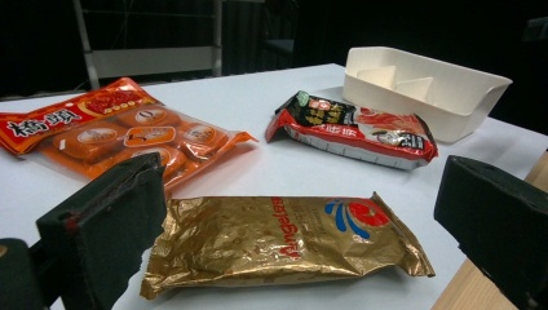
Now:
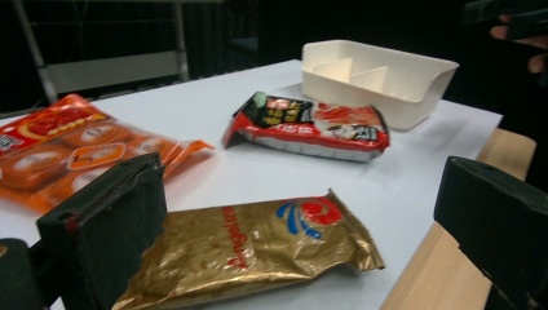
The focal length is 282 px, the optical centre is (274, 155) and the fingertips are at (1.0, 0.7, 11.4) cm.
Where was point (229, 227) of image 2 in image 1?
[279, 217]
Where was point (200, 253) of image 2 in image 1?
[253, 238]
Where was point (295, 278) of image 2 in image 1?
[346, 273]
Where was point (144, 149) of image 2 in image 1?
[192, 134]
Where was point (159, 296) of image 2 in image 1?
[215, 273]
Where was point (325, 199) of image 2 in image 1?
[371, 201]
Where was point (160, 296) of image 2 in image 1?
[216, 273]
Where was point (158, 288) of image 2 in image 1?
[213, 266]
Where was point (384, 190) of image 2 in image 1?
[428, 200]
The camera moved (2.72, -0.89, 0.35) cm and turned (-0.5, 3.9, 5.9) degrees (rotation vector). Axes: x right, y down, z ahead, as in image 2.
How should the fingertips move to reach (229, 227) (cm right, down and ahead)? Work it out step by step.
In image 1: (279, 217)
Lens distortion: small
Without the rotation = (279, 217) rotated by (0.5, -3.9, -5.9) degrees = (266, 215)
Parallax in x = 266 - 229 = 37 px
Pixels from centre = 266 - 274 = -8 px
Depth = (focal length · move right - pixels from centre · move ahead) / parallax = (282 · 2.72 - (-8) · 0.35) / 37 = (767.04 - (-2.8)) / 37 = 769.84 / 37 = 20.8 cm
Right of the camera = (x - centre x) · depth / focal length = (229 - 274) · 20.8 / 282 = -3.3 cm
Down from the camera = (y - centre y) · depth / focal length = (227 - 155) · 20.8 / 282 = 5.3 cm
From the fingertips = (right, down, depth) - fingertips = (-3.3, 5.3, 20.8) - (1.0, 0.7, 11.4) = (-4.3, 4.6, 9.4) cm
Between the fingers? no
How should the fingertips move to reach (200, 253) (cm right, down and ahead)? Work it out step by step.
In image 1: (253, 238)
Lens distortion: small
Without the rotation = (253, 238) rotated by (0.5, -3.9, -5.9) degrees = (242, 239)
Parallax in x = 242 - 200 = 42 px
Pixels from centre = 242 - 274 = -32 px
Depth = (focal length · move right - pixels from centre · move ahead) / parallax = (282 · 2.72 - (-32) · 0.35) / 42 = (767.04 - (-11.2)) / 42 = 778.24 / 42 = 18.5 cm
Right of the camera = (x - centre x) · depth / focal length = (200 - 274) · 18.5 / 282 = -4.9 cm
Down from the camera = (y - centre y) · depth / focal length = (253 - 155) · 18.5 / 282 = 6.4 cm
From the fingertips = (right, down, depth) - fingertips = (-4.9, 6.4, 18.5) - (1.0, 0.7, 11.4) = (-5.9, 5.7, 7.1) cm
Between the fingers? no
